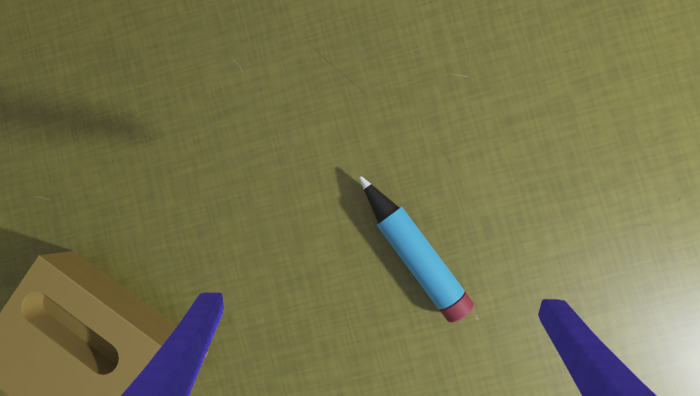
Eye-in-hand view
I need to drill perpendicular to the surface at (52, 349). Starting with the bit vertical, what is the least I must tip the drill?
0 deg.
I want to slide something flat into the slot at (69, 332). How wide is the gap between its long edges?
0.018 meters.
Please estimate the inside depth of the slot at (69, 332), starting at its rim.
0.015 meters.
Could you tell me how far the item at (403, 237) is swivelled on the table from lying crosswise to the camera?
54 deg.
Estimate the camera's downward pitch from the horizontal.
86 deg.
